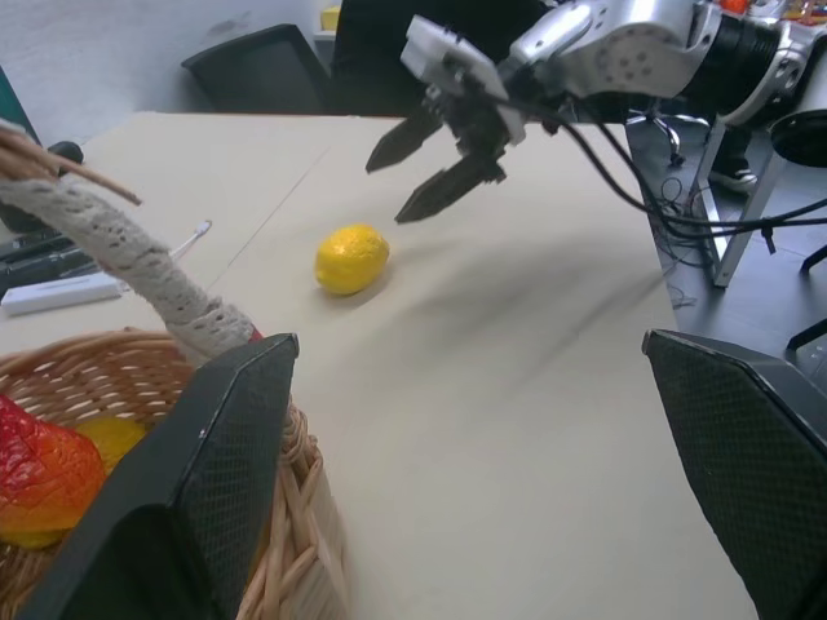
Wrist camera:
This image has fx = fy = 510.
Is the lemon @ (352, 257) small enough across to fit a 87 millimeters opening? True or false?

True.

what is distance of the lemon @ (352, 257) to the camera

Maybe 406 millimeters.

